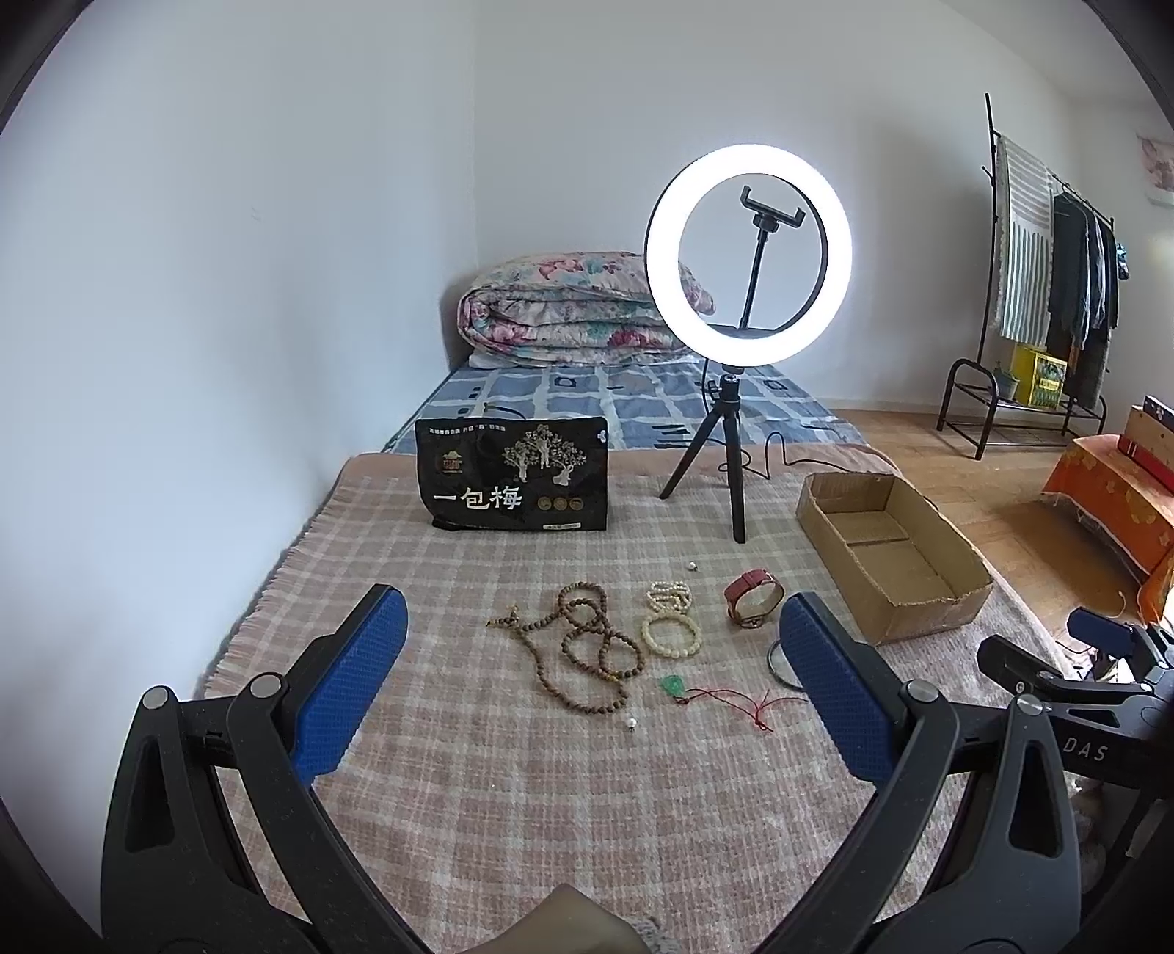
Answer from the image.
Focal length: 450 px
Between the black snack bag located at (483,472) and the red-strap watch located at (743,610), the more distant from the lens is the black snack bag.
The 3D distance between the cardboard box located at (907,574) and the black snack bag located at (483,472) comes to 541 millimetres.
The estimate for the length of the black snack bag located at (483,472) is 233 millimetres.
